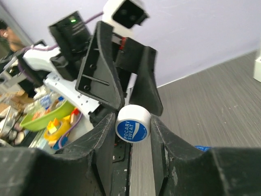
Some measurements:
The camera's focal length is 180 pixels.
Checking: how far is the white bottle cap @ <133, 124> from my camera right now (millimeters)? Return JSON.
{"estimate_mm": 135}
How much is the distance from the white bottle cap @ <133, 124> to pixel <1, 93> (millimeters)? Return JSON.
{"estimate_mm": 4416}
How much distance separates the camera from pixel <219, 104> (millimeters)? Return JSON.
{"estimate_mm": 531}
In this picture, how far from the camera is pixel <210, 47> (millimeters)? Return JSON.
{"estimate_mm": 720}
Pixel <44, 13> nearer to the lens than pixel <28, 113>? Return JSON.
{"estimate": true}
